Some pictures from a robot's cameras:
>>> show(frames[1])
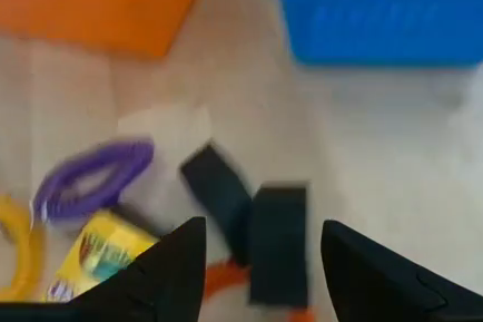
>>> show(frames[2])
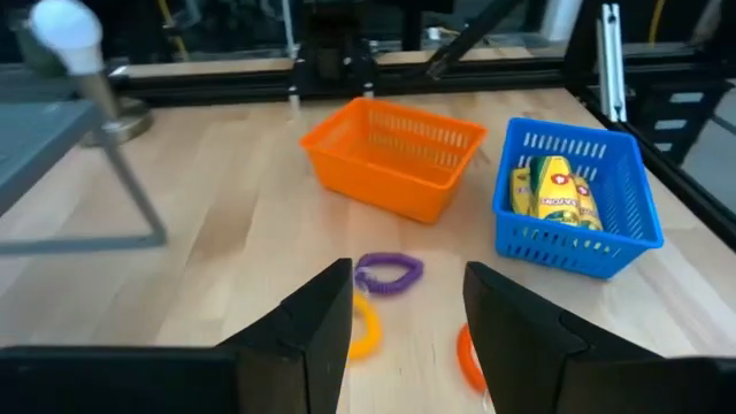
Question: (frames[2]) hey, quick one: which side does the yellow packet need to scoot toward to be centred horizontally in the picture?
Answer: left

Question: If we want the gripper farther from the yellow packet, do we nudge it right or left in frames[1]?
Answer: right

